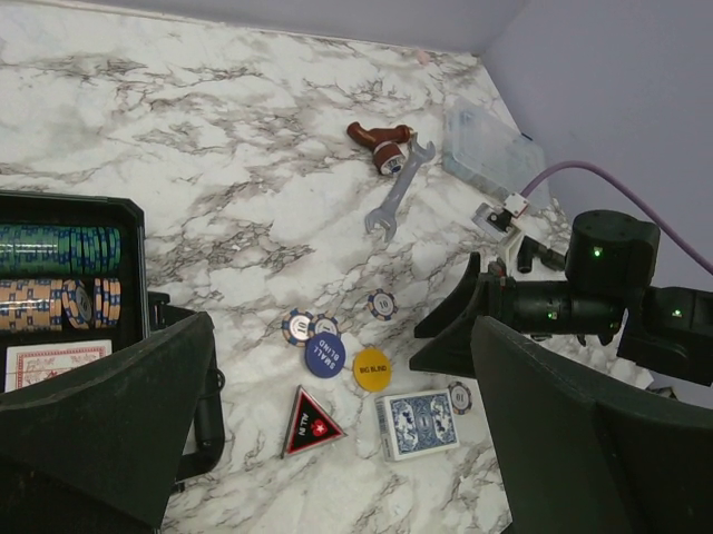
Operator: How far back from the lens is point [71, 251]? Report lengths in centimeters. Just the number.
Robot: 33.5
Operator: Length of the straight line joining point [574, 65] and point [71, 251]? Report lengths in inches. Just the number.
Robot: 32.9
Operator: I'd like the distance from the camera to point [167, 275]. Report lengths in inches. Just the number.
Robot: 16.2
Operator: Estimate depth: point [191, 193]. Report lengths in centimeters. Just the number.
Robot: 45.4
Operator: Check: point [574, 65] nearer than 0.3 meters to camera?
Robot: no
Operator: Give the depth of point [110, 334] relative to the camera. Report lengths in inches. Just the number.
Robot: 13.5
